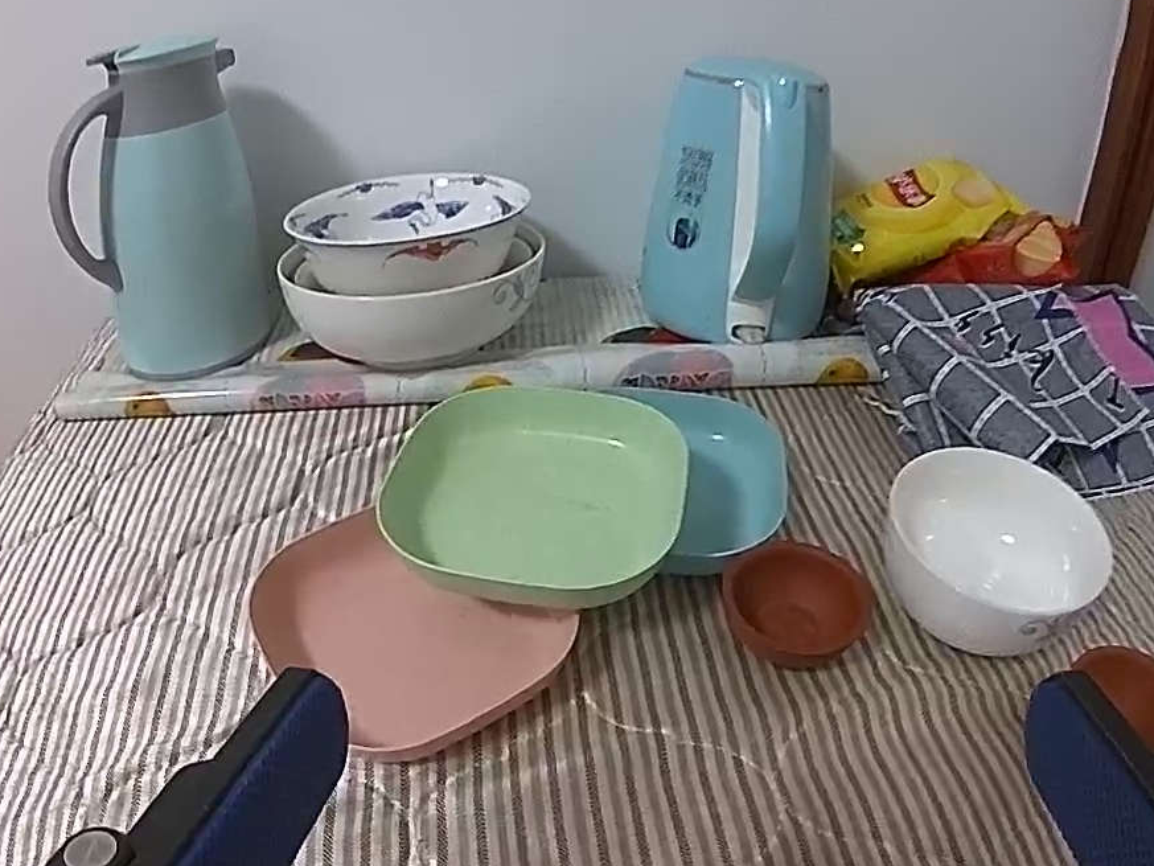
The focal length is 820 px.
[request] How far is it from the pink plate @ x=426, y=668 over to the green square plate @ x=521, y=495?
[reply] 0.104 metres.
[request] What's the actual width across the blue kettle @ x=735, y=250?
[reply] 0.130 metres.
